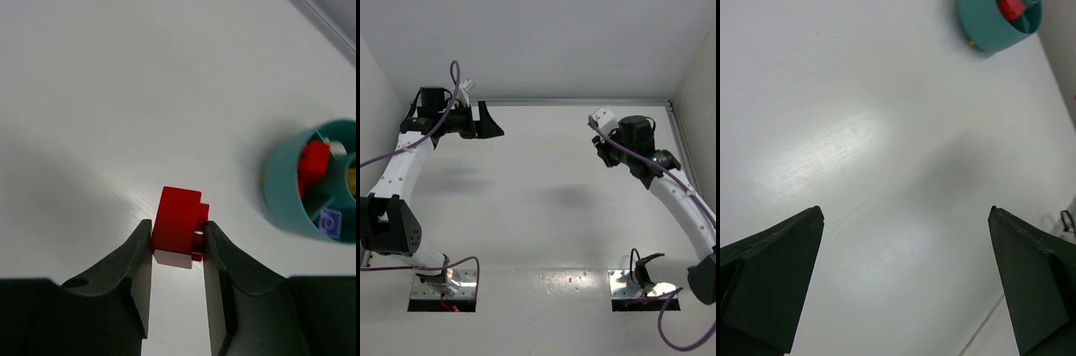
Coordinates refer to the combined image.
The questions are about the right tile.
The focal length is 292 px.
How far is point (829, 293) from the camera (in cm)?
36.6
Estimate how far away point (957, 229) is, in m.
0.496
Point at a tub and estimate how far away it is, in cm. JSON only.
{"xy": [989, 31], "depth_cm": 51.1}
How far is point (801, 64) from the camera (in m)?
0.374
